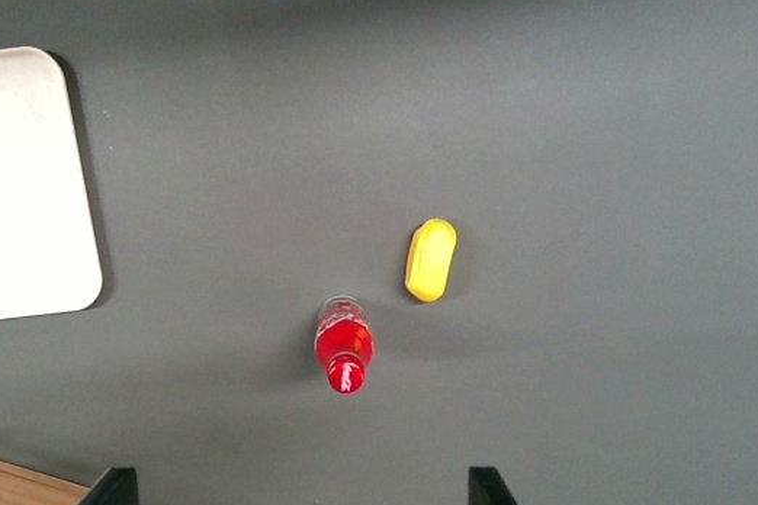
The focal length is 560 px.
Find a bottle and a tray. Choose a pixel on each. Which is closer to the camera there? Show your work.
Bottle: at (344, 349), depth ~ 46.6 cm
Tray: at (34, 228), depth ~ 57.7 cm
Depths: 46.6 < 57.7
Closer to the camera: bottle
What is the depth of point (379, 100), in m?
0.563
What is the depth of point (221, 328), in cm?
60.0
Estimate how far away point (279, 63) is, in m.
0.555
